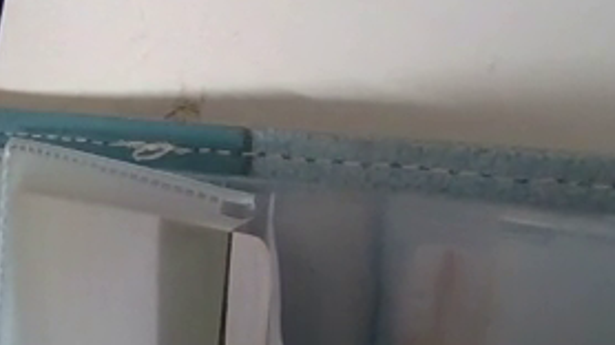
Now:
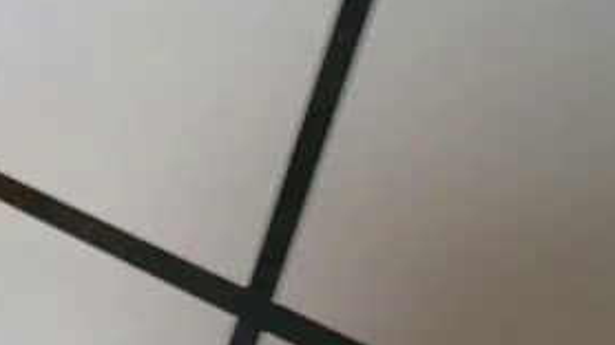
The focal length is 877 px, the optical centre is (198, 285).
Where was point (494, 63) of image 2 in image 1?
out of view
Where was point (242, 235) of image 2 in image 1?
out of view
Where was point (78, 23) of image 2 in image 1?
out of view
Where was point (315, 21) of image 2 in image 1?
out of view
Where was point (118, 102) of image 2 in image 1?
out of view
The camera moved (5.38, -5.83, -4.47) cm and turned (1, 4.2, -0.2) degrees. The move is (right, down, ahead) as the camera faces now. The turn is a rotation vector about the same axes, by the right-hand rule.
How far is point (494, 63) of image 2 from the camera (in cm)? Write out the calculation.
In image 1: out of view, so can't triangulate
Depth by eye ~ 9.0 cm
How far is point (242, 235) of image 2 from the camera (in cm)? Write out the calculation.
In image 1: out of view, so can't triangulate
Depth by eye ~ 10.7 cm
